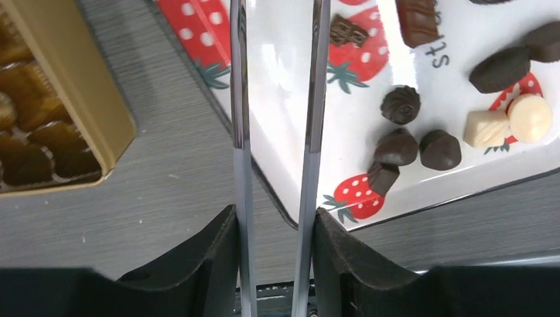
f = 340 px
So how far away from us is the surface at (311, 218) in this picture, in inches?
4.9 in.
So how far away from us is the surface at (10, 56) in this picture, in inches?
9.0 in.
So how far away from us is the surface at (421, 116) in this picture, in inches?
10.4 in.
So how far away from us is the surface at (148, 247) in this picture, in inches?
14.6 in.
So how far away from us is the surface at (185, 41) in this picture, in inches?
9.0 in.
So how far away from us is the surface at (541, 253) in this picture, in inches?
13.8 in.
